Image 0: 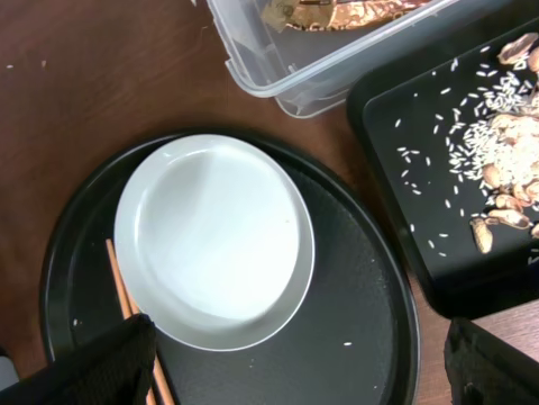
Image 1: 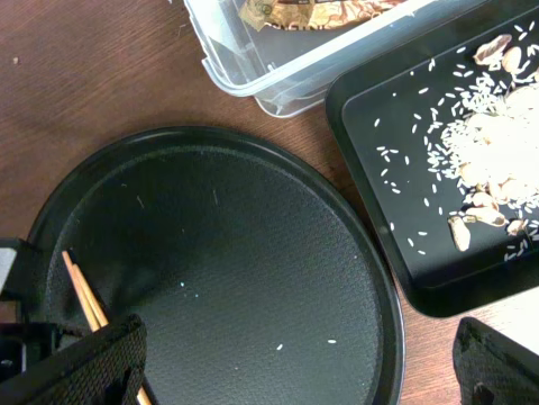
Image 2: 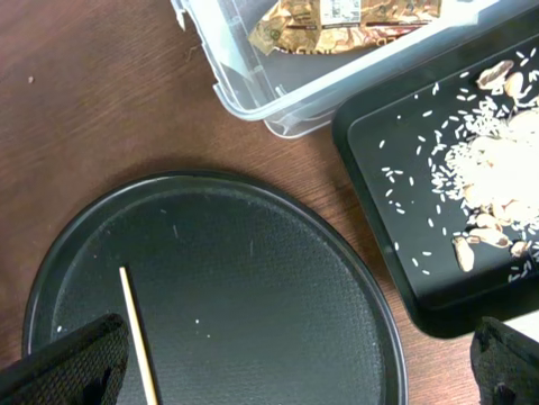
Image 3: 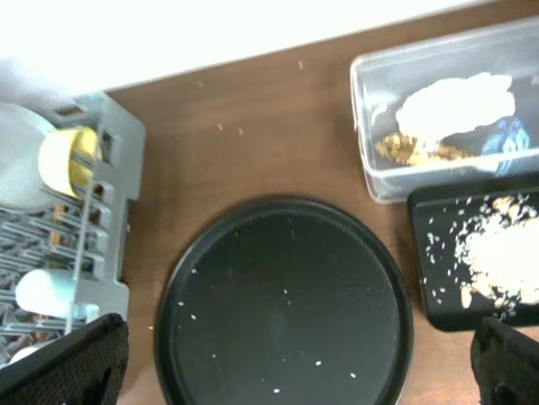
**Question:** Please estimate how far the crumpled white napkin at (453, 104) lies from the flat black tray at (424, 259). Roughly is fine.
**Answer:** About 229 mm.

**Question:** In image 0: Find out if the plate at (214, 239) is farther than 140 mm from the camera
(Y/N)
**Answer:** Y.

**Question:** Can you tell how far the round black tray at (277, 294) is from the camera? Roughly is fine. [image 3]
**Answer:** About 520 mm.

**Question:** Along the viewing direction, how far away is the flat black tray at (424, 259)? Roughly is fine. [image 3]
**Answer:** About 474 mm.

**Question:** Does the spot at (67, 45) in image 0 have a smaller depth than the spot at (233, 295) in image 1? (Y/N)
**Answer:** N.

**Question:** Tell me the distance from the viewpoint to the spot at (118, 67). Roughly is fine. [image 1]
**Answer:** About 346 mm.

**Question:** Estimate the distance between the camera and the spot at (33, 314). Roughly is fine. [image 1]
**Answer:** About 376 mm.

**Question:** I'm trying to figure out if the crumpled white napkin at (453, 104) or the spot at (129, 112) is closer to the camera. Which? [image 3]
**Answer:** The crumpled white napkin at (453, 104).

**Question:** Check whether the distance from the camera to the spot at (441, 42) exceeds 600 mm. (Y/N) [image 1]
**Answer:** N.

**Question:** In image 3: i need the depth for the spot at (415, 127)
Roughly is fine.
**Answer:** About 522 mm.

